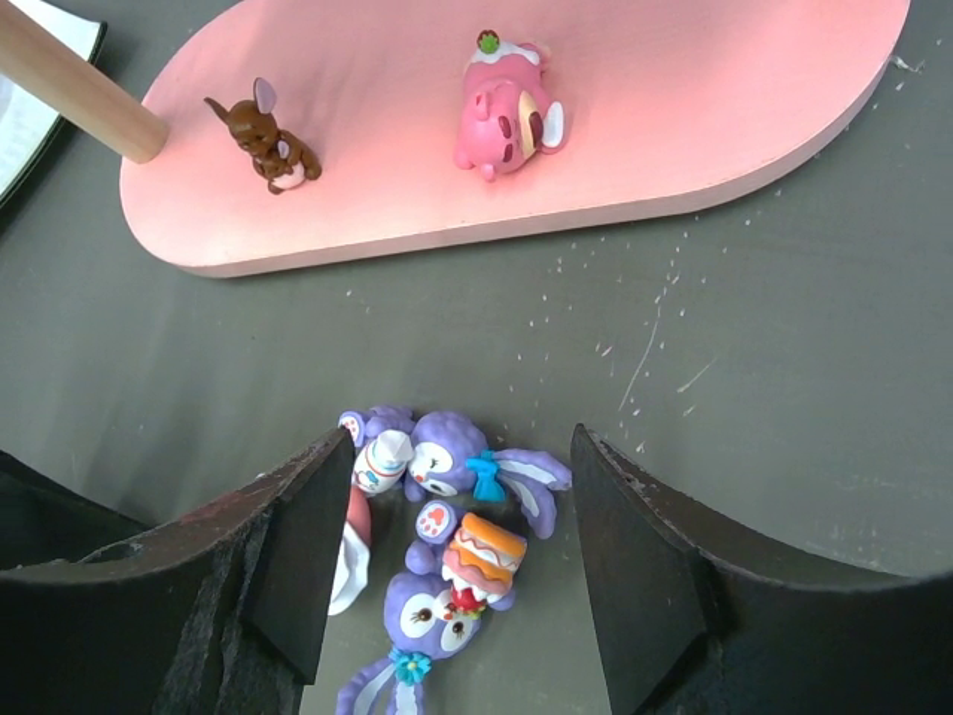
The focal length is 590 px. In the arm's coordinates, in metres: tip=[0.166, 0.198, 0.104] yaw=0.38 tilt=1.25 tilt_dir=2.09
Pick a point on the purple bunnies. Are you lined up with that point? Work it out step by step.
Purple bunnies: at (425, 611)
Going straight down, the gripper lands at: (534, 479)
Offset right in the picture: about -0.040 m
Offset up in the picture: about -0.044 m
Picture right, in the arm's axes = (cos(yaw), sin(yaw)) = (cos(0.38), sin(0.38)) = (0.929, 0.371)
Picture up, in the arm's axes = (-sin(yaw), cos(yaw)) = (-0.371, 0.929)
Move = offset right * picture right + offset up * picture up = -0.040 * (0.929, 0.371) + (-0.044) * (-0.371, 0.929) = (-0.021, -0.056) m
Goal = tip + move = (0.166, 0.198) + (-0.021, -0.056) = (0.145, 0.142) m
Length of the move = sqrt((-0.021)^2 + (-0.056)^2) = 0.060 m
Lined up (within 0.02 m)? 0.060 >= 0.02, so no
